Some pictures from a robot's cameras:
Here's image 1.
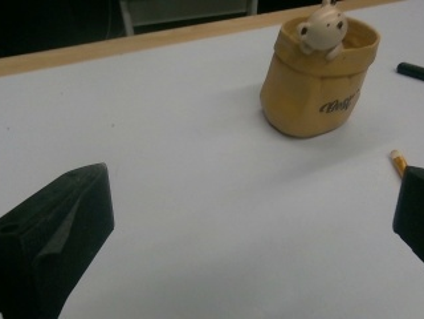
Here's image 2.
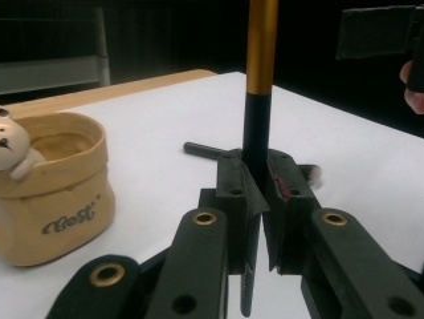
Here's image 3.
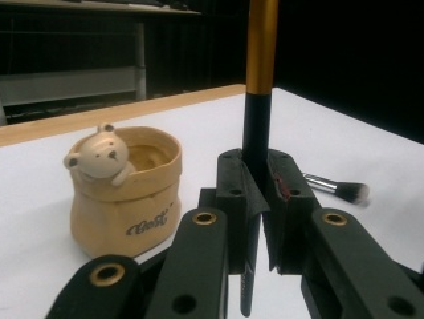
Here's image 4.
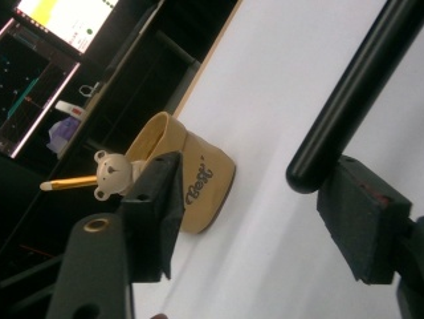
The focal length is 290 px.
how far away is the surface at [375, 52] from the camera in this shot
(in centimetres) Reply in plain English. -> About 7.6 centimetres.
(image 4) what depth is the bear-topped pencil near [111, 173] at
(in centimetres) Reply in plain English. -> 19.9 centimetres from the camera.
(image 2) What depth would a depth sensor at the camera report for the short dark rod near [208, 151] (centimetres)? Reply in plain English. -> That's 32.2 centimetres.
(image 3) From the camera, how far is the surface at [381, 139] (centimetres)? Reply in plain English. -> Depth: 45.9 centimetres.
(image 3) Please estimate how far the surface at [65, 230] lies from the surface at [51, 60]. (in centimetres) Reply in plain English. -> I get 153.3 centimetres.
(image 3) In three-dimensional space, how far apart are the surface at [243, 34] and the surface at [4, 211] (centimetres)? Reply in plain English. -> My estimate is 140.5 centimetres.
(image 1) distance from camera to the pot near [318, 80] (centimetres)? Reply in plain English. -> It's about 20.5 centimetres away.
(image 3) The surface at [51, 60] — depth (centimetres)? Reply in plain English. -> It's roughly 148.6 centimetres from the lens.
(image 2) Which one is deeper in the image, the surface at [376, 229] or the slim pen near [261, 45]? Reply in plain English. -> The surface at [376, 229] is further.
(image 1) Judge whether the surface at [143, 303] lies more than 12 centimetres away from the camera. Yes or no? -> yes
